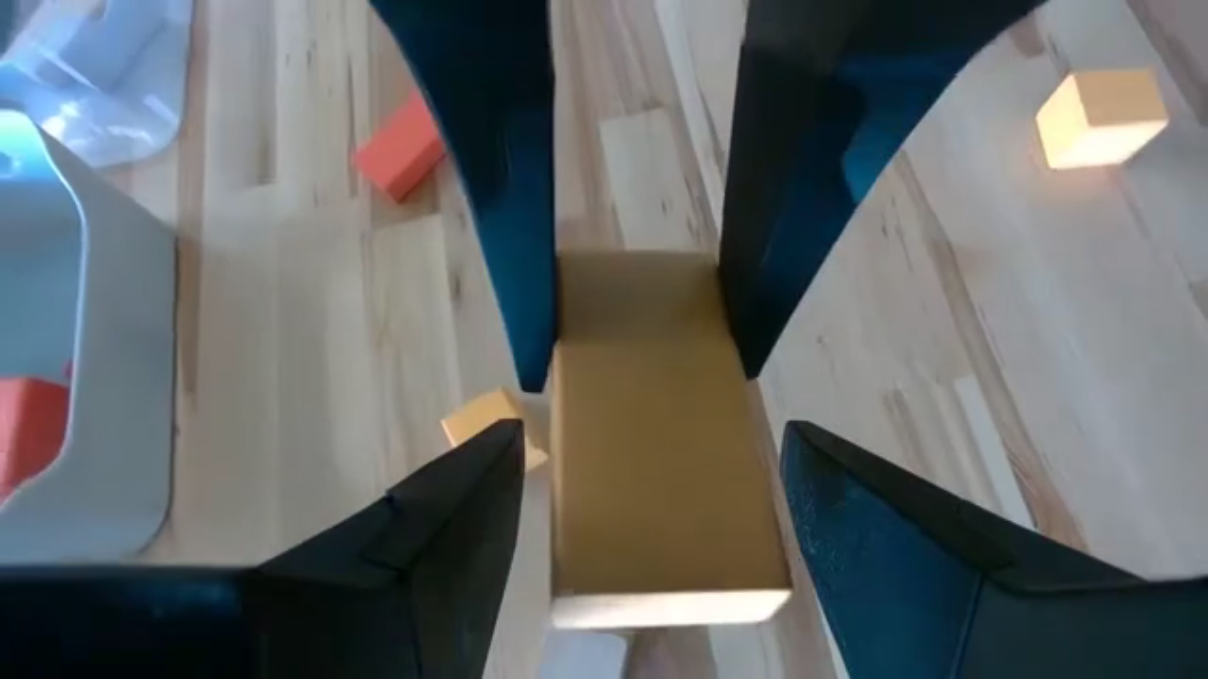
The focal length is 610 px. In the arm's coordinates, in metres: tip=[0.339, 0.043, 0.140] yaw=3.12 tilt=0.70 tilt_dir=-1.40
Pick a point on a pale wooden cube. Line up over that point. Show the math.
Pale wooden cube: pixel (1101, 115)
Going straight down, the gripper lands at: (665, 451)
Offset right in the image ≈ 0.173 m
Offset up in the image ≈ 0.150 m
Image right, in the arm's axes = (cos(yaw), sin(yaw)) = (cos(3.12), sin(3.12)) = (-1.000, 0.022)
Image up, in the arm's axes = (-sin(yaw), cos(yaw)) = (-0.022, -1.000)
Move = offset right · image right + offset up · image up = 0.173 · (-1.000, 0.022) + 0.150 · (-0.022, -1.000) = (-0.176, -0.146) m
Goal = tip + move = (0.339, 0.043) + (-0.176, -0.146) = (0.163, -0.103) m
Distance to move = √((-0.176)² + (-0.146)²) = 0.229 m
Lined up before the move (within 0.02 m)? 0.229 ≥ 0.02, so no
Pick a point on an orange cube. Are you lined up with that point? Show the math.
Orange cube: pixel (34, 402)
Going straight down, the gripper lands at: (665, 451)
Offset right in the image ≈ -0.292 m
Offset up in the image ≈ 0.047 m
Image right, in the arm's axes = (cos(yaw), sin(yaw)) = (cos(3.12), sin(3.12)) = (-1.000, 0.022)
Image up, in the arm's axes = (-sin(yaw), cos(yaw)) = (-0.022, -1.000)
Move = offset right · image right + offset up · image up = -0.292 · (-1.000, 0.022) + 0.047 · (-0.022, -1.000) = (0.291, -0.053) m
Goal = tip + move = (0.339, 0.043) + (0.291, -0.053) = (0.630, -0.010) m
Distance to move = √(0.291² + (-0.053)²) = 0.296 m
Lined up (within 0.02 m)? 0.296 ≥ 0.02, so no
